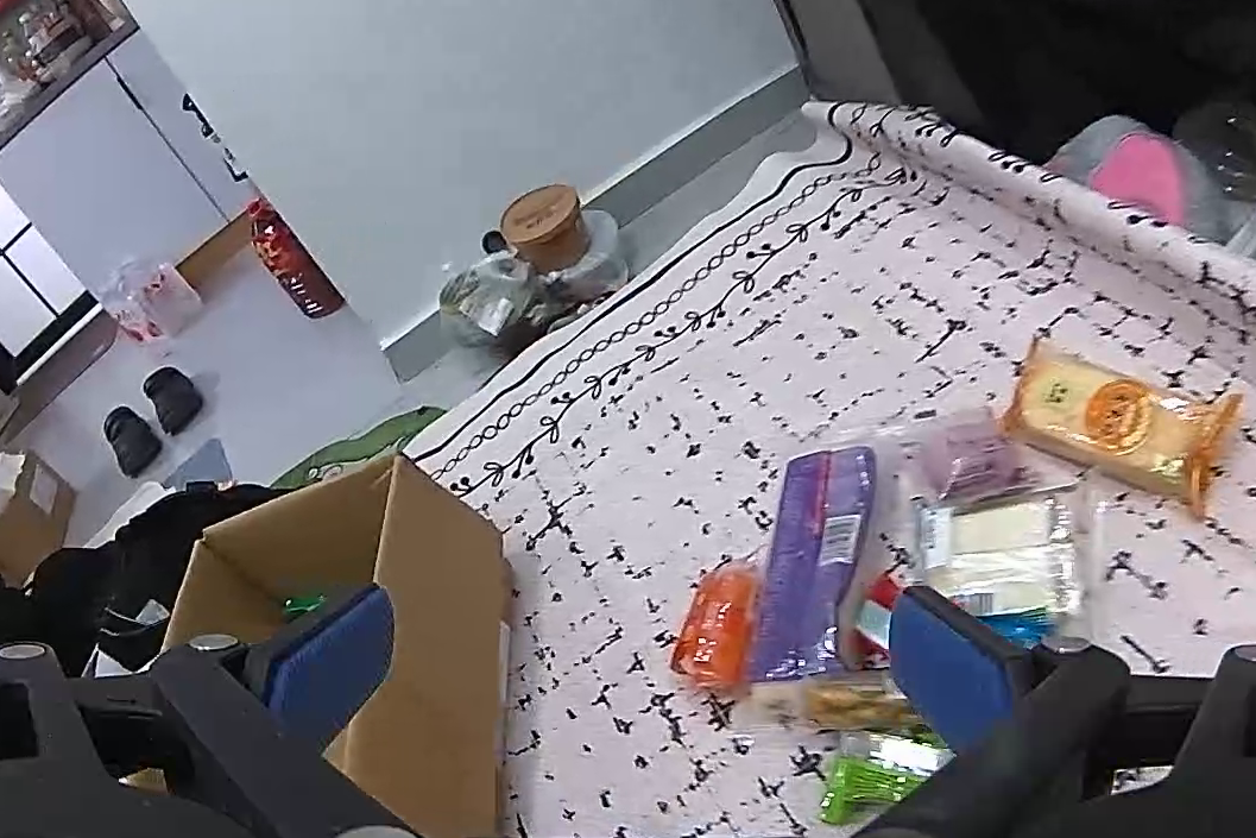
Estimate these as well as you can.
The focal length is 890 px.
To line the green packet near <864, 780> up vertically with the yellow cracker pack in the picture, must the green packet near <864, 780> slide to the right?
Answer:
yes
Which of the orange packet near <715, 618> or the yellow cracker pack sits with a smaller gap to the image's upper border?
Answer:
the yellow cracker pack
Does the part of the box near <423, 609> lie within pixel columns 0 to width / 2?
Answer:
yes
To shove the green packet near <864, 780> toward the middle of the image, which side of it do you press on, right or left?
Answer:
right
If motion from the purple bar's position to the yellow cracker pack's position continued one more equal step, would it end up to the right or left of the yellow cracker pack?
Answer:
right
